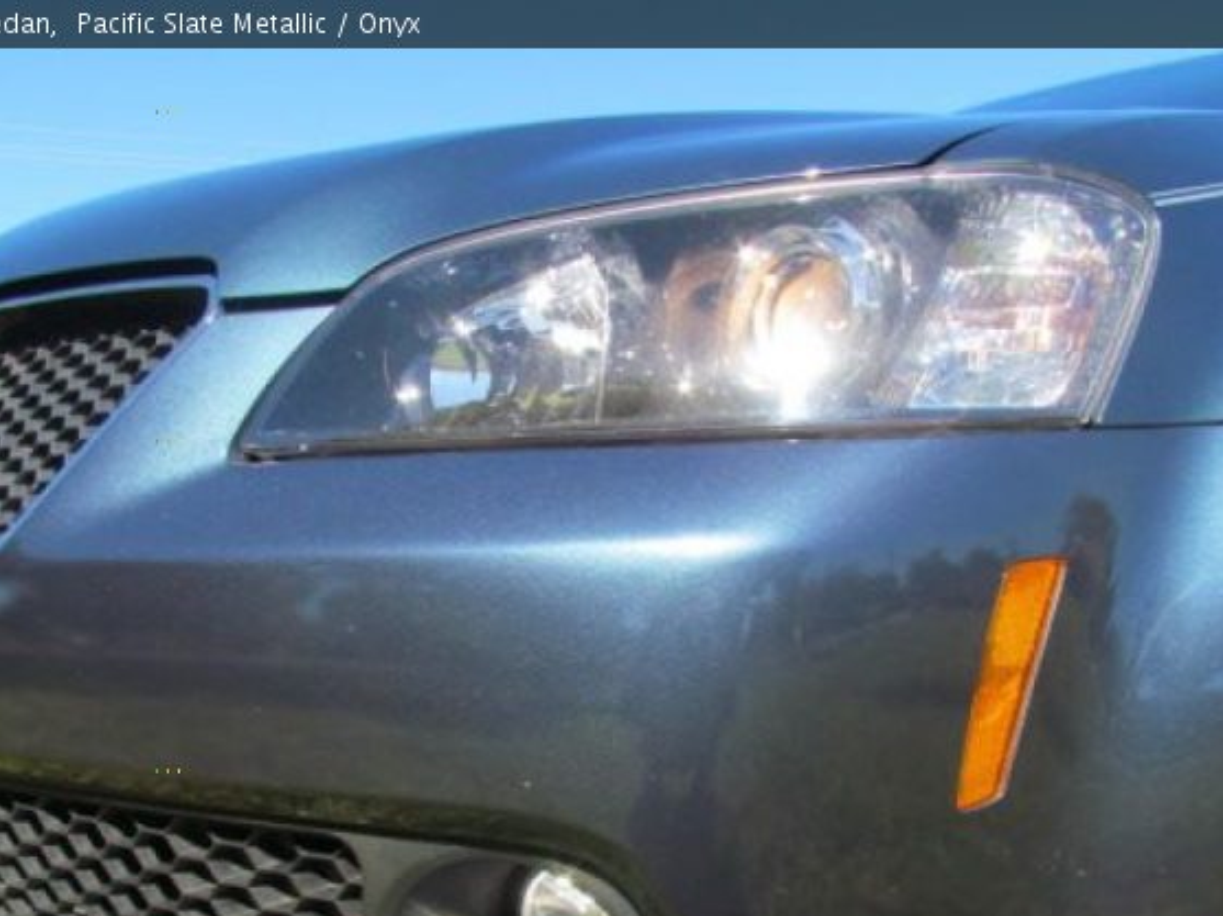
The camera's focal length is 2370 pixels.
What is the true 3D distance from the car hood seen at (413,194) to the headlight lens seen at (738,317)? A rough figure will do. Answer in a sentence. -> I'd say 1 foot.
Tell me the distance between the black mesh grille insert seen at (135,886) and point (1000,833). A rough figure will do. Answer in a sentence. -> I'd say 2 feet.
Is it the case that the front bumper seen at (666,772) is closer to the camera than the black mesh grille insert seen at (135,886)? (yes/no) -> Yes.
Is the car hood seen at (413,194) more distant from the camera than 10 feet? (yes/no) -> No.
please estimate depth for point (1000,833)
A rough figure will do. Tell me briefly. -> Approximately 5 feet.
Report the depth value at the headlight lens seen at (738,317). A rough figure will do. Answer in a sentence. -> The depth is 5 feet.
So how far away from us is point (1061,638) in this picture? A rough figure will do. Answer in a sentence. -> It's 5 feet away.
